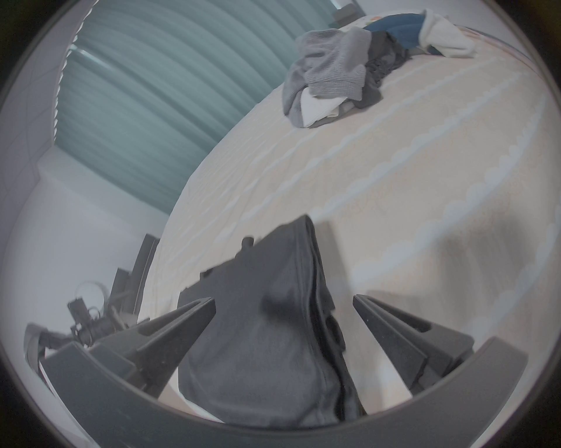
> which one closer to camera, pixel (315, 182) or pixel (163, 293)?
I'd say pixel (315, 182).
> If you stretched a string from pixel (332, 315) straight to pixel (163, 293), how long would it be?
Around 22.1 inches.
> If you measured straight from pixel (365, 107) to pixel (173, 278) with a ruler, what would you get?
Roughly 24.3 inches.
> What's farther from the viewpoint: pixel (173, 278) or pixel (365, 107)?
Pixel (173, 278) is further away.
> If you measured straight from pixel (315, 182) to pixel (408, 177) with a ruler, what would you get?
~4.1 inches
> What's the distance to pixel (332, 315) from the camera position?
It's about 4.2 inches away.
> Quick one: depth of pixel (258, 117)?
The camera is 23.3 inches from pixel (258, 117).
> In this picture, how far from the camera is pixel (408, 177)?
Close to 4.3 inches.
